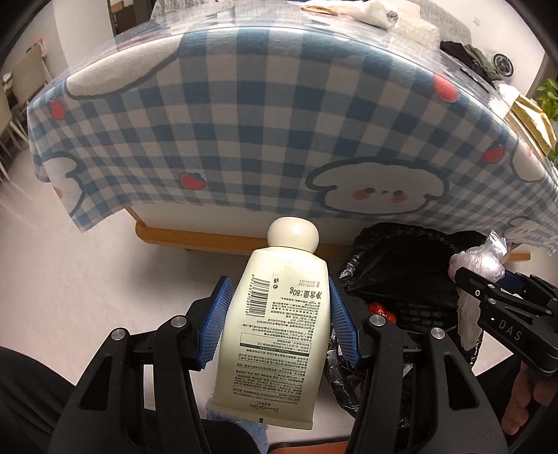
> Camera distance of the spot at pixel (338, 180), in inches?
6.1 inches.
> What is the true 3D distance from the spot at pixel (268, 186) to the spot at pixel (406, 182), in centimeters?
11.2 centimeters.
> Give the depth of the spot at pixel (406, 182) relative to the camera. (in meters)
0.145 meters.
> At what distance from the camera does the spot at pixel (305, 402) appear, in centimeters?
6.9 centimeters.
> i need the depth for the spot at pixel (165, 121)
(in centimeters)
10.9 centimeters.
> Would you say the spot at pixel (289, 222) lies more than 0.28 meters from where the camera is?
No.
